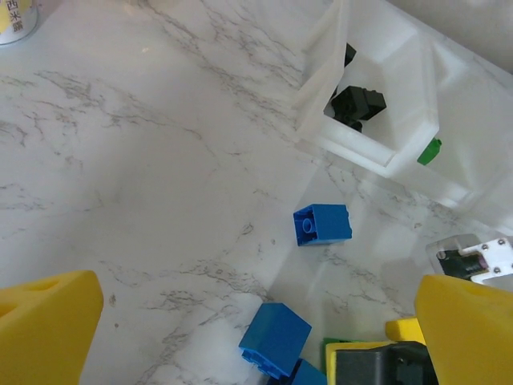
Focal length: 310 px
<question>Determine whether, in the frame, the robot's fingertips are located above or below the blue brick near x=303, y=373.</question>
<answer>above</answer>
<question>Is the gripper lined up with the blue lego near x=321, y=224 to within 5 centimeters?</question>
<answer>no</answer>
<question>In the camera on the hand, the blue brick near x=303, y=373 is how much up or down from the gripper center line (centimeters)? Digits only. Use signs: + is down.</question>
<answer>14.9</answer>
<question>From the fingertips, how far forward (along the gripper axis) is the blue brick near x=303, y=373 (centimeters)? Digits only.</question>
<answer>6.1</answer>
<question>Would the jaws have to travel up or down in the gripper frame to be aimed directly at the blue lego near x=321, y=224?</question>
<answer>down</answer>
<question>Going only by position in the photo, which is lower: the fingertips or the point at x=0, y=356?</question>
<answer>the point at x=0, y=356</answer>
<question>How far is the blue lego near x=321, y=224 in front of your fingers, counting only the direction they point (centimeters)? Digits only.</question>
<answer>15.3</answer>
